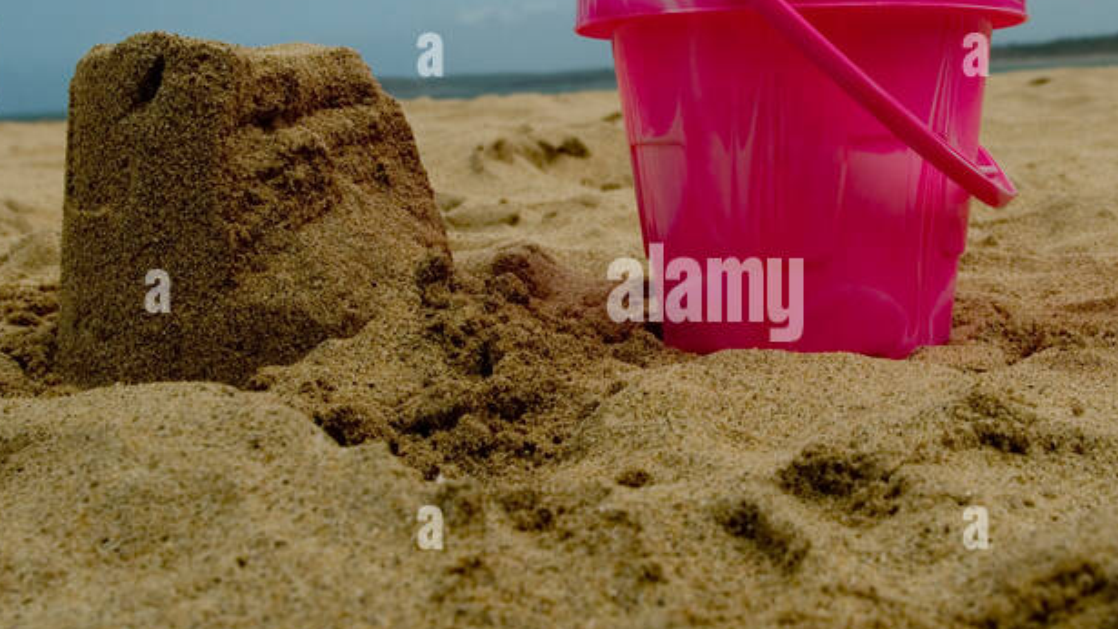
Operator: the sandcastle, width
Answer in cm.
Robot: Around 15.9 cm across.
